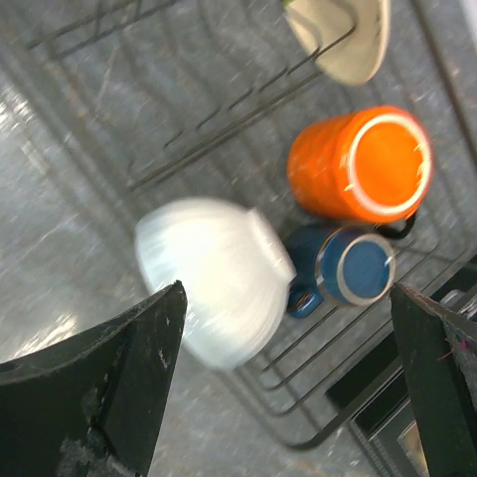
Prompt: Would a leftward sideways sweep of the gripper, in the camera's view, be the direction that could clip the orange cup located at (359, 166)?
Response: no

Prompt: Should the camera pan left to bring the dark blue mug located at (346, 263) to the centre of the shot?
Response: no

